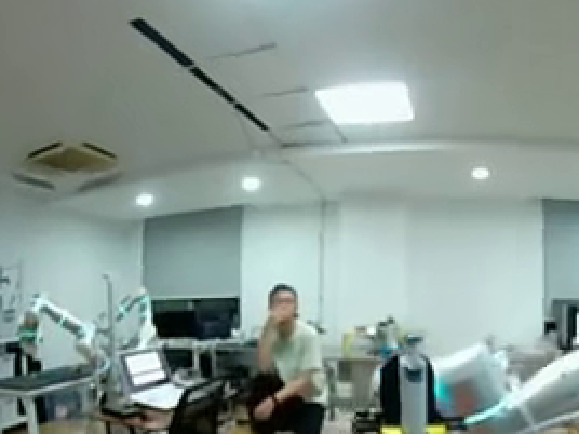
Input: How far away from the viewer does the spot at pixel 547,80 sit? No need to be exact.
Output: Approximately 254 cm.
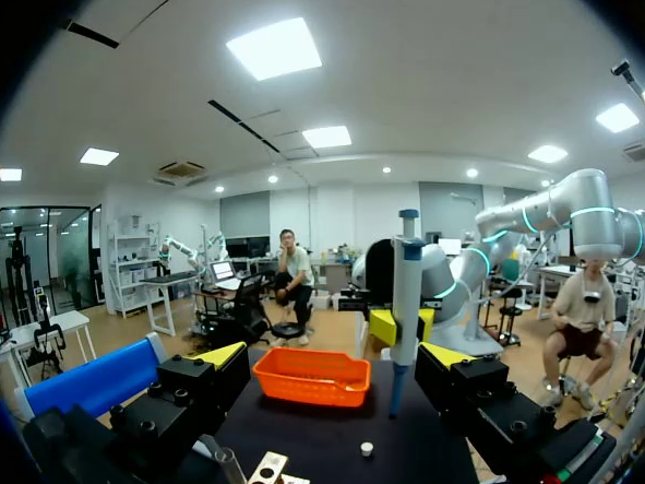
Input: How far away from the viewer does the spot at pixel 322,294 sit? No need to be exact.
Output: Approximately 390 cm.
